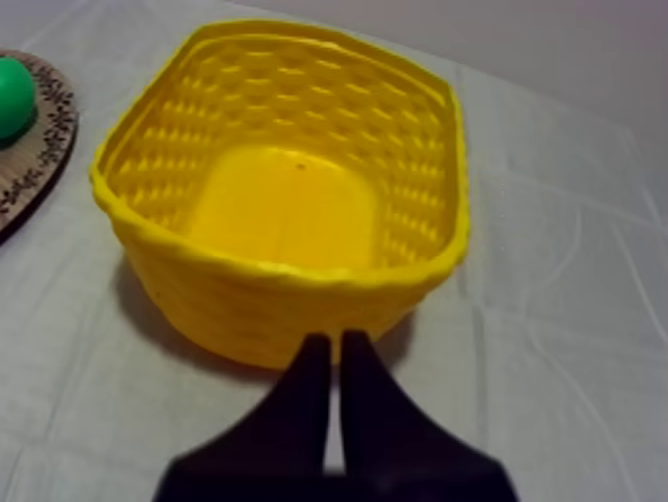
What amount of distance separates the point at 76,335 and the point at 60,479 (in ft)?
0.280

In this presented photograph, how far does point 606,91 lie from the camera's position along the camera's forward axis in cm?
58.7

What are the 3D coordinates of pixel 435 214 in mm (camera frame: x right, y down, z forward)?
(58, -21, 291)

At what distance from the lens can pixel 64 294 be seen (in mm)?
284

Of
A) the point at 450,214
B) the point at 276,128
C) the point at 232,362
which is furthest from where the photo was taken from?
the point at 276,128

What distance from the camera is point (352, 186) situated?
39.9 centimetres

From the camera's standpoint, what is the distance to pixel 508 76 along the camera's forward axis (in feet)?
1.966

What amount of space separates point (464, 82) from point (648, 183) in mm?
253

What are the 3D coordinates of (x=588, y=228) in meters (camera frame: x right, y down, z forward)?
(0.237, -0.021, 0.442)

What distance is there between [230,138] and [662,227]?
44.7 cm

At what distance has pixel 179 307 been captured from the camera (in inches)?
9.48

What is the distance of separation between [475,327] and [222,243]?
0.582 feet

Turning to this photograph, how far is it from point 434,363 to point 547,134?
35.0 cm

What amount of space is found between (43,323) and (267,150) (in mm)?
215

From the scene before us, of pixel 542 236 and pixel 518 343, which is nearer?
pixel 518 343

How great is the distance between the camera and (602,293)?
1.283 feet

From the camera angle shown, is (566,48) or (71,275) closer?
(71,275)

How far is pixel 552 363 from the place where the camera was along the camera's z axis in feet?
1.090

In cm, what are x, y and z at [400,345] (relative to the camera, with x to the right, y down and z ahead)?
(4.1, 5.8, 31.6)

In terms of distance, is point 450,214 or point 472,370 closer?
point 450,214

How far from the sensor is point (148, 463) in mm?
233

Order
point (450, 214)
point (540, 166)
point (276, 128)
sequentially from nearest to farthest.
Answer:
1. point (450, 214)
2. point (276, 128)
3. point (540, 166)

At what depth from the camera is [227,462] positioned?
0.071m
